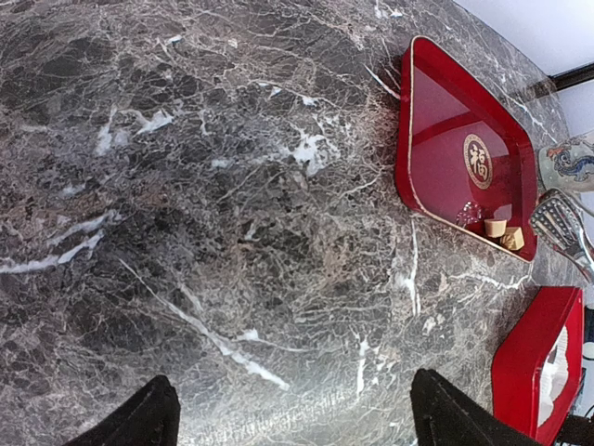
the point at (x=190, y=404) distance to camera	14.5 centimetres
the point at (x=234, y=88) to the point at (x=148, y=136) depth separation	2.3 centimetres
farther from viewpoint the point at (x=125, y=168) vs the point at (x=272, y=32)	The point at (x=272, y=32)
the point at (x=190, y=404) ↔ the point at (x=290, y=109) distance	17.9 centimetres
